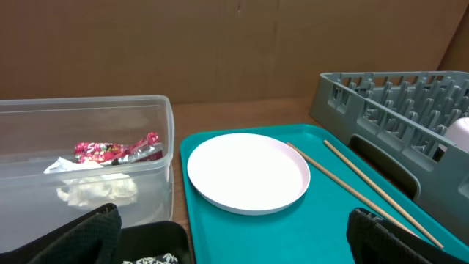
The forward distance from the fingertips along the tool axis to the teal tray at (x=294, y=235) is 13.2 cm.
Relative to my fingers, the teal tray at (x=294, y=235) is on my right.
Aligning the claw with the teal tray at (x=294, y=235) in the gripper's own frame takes 7.2 cm to the right and 16.6 cm down.
